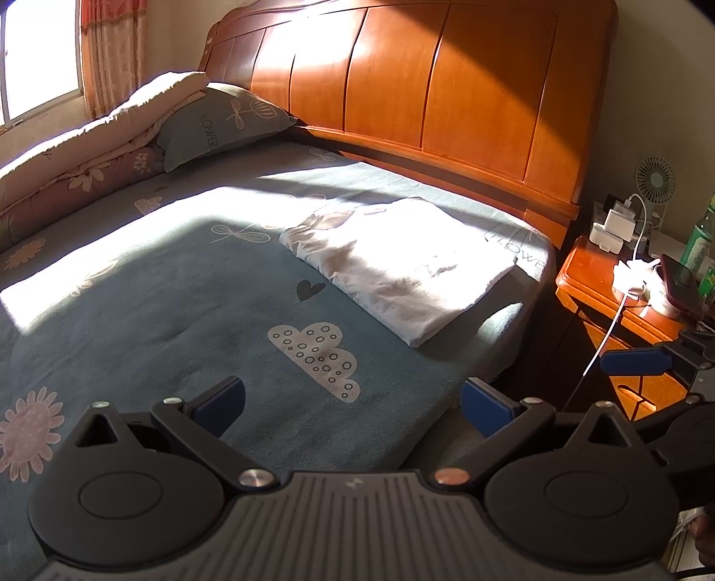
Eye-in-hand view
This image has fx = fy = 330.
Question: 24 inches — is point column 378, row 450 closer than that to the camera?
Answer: Yes.

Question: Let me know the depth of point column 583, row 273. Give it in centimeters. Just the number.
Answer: 43.1

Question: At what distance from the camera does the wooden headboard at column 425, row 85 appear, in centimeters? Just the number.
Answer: 62.6

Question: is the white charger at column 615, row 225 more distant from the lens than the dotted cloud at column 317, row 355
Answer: Yes.

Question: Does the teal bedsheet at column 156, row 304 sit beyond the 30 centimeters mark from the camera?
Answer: Yes.

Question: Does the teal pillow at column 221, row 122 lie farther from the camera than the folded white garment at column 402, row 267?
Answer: Yes.

